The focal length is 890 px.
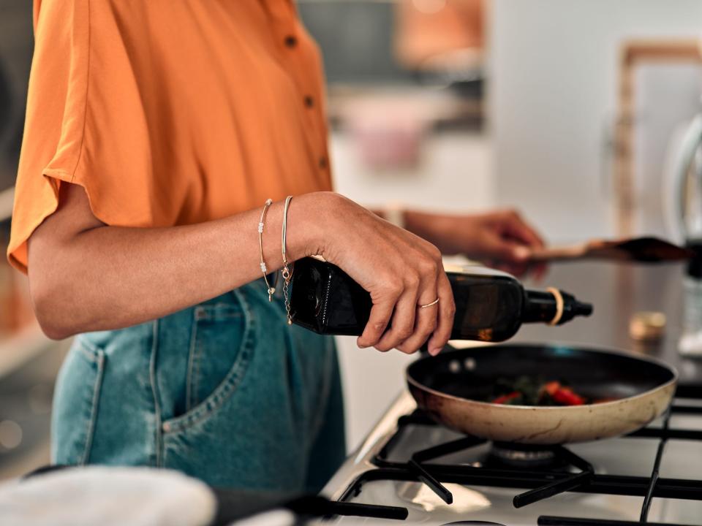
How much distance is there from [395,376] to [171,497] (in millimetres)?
2666

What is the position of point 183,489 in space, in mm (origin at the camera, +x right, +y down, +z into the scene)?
(-86, 116, 454)

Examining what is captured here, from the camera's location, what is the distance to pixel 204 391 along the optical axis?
3.35ft

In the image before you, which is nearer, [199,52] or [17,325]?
[199,52]

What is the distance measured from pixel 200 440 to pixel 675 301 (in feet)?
2.81

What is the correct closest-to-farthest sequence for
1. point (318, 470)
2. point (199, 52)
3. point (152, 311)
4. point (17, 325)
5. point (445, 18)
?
1. point (152, 311)
2. point (199, 52)
3. point (318, 470)
4. point (17, 325)
5. point (445, 18)

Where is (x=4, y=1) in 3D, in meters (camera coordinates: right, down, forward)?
(-0.93, -0.71, 2.40)

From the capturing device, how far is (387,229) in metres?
0.77

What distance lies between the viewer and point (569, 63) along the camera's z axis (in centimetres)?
304

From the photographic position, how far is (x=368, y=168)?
384cm

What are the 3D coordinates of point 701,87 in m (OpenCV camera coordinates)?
(1.11, -0.56, 2.82)

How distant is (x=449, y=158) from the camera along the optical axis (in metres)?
3.89

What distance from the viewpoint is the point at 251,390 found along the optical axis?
104 centimetres

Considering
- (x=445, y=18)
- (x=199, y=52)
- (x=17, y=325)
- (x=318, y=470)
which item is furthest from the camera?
(x=445, y=18)

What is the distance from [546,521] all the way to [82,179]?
0.51 metres

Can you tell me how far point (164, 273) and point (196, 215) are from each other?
0.20m

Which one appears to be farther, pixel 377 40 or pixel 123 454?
pixel 377 40

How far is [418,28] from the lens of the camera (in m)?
6.06

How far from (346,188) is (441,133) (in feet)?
1.64

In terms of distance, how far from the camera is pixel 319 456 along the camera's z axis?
1.21 meters

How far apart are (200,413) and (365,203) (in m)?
2.89

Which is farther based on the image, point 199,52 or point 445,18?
point 445,18

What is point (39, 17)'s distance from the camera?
0.94 m
